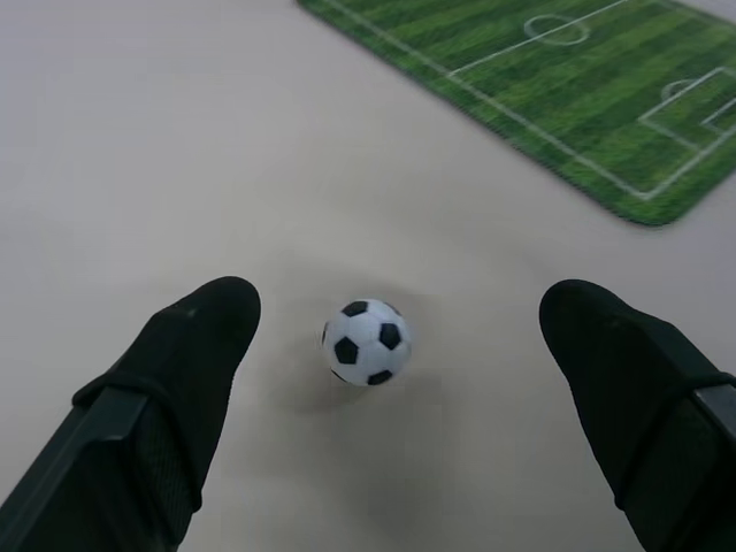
Input: Please compare the soccer ball at (365, 342) and pixel (664, 242) and say which is nearer to the camera.
Output: The soccer ball at (365, 342)
Input: depth from camera for pixel (423, 447)
Roughly is fine. Spell it out.
Output: One hundred seven millimetres
Input: Which of these two is further from the camera: pixel (523, 92), pixel (352, 353)?
Output: Pixel (523, 92)
Input: How far does the camera sit from pixel (608, 109)? Roughly is fine. Spell it out.
Output: One hundred ninety-seven millimetres
Input: Which of pixel (664, 47) or pixel (707, 120) is the shorter distance from the camera?
Output: Pixel (707, 120)
Input: Let me check the distance from the soccer ball at (365, 342) to pixel (664, 47). Roughly is fine. Spell it out.
Output: Two hundred forty-five millimetres
